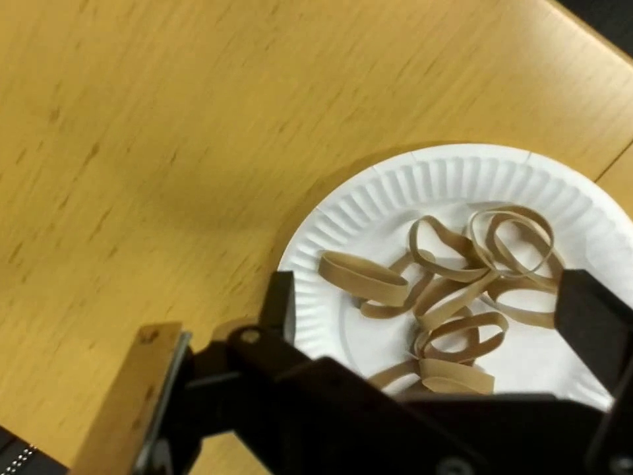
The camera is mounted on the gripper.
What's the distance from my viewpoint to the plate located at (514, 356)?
Around 29.7 cm
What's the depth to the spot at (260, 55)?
Around 26.9 cm
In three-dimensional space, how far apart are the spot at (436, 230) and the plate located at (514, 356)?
Around 9.7 cm
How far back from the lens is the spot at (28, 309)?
Around 35.1 cm
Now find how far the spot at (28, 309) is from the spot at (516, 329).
Around 33.0 cm
